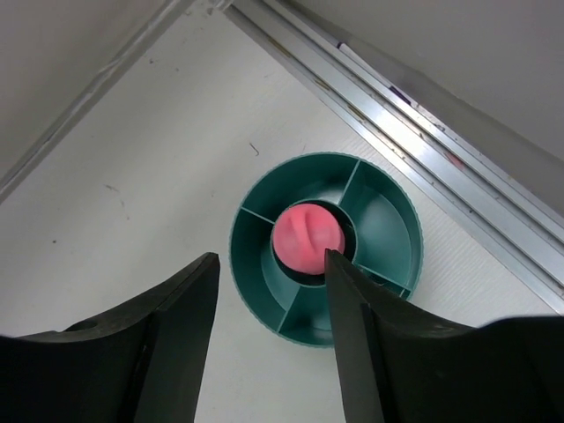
Could you estimate how far the round teal plastic organizer at 388,220 is from the camera? Roughly is fine. Reply in plain English. Maybe 12 inches.
Please tell me the depth of the pink-topped cylinder at 306,238 as seen from the camera. Roughly is fine. Reply in plain English. Looks like 8 inches.
Range to point 394,124? Roughly is fine. Reply in plain English. It's about 15 inches away.
Tell me whether point 133,229 is closer to the camera than point 92,410. no
